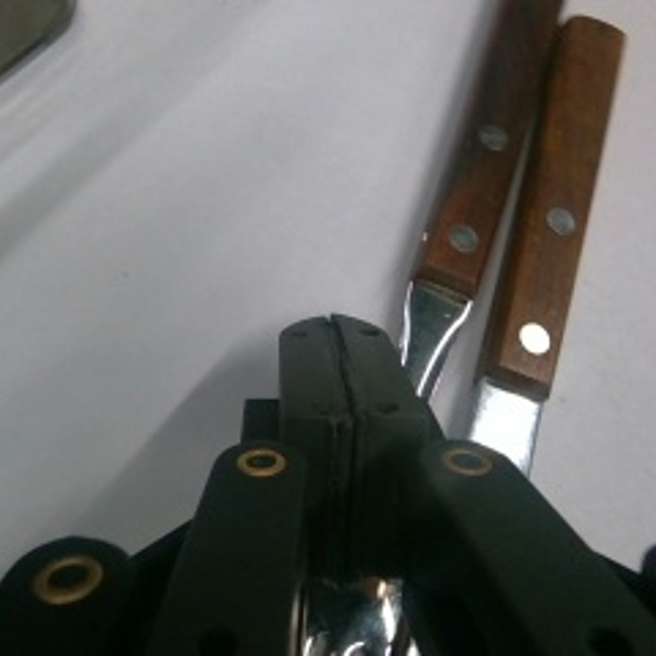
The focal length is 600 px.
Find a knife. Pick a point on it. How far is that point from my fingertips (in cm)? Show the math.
Where the fingertips would meet: at (323, 367), depth ~ 11.4 cm
Knife: at (531, 293), depth ~ 11.4 cm
Forward = object depth - fingertip depth = 11.4 - 11.4 = 0.0 cm
Right of the fingertips ~ 4.0 cm
Down from the fingertips ~ -1.4 cm
Total distance = sqrt(forward**2 + right**2 + down**2) = sqrt(0.0**2 + 4.0**2 + (-1.4)**2) = 4.2 cm
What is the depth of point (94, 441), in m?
0.11
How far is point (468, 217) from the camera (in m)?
0.12
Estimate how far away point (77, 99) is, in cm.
13.1
